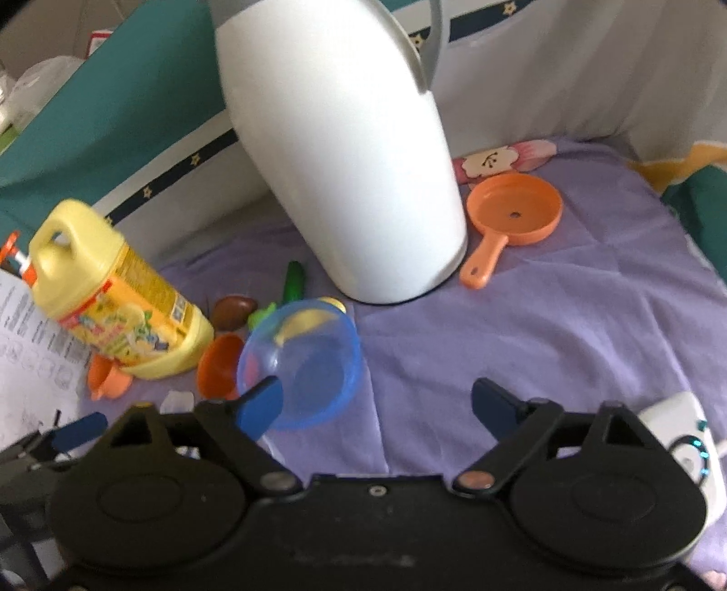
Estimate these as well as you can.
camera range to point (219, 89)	27 centimetres
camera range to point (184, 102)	27 centimetres
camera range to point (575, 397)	20 centimetres
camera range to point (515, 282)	26 centimetres
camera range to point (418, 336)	27 centimetres
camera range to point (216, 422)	7 centimetres
